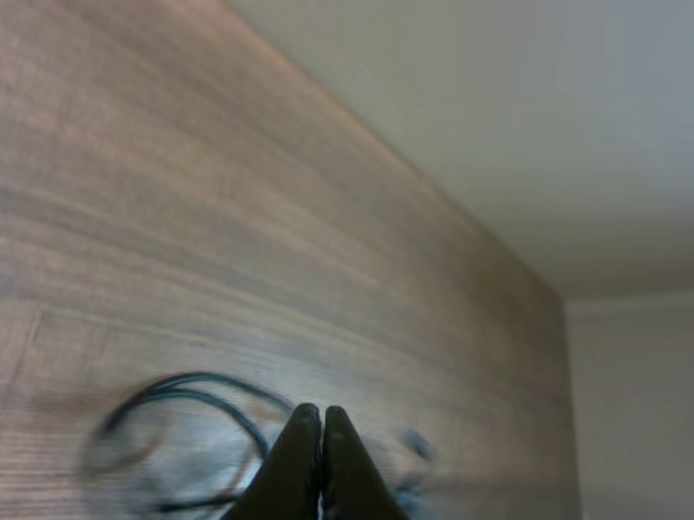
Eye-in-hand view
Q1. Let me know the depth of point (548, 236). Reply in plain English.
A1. Point (548, 236) sits about 73.2 cm away.

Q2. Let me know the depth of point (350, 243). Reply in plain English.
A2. Point (350, 243) sits about 46.6 cm away.

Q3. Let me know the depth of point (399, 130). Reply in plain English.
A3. Point (399, 130) sits about 52.9 cm away.

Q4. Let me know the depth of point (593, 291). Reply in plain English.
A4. Point (593, 291) sits about 92.6 cm away.

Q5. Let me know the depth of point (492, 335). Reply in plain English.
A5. Point (492, 335) sits about 68.9 cm away.

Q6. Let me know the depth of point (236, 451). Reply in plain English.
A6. Point (236, 451) sits about 32.3 cm away.

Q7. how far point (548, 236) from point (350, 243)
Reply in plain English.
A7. That's roughly 40.6 cm.

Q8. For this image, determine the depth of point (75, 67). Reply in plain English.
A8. Its depth is about 28.2 cm.

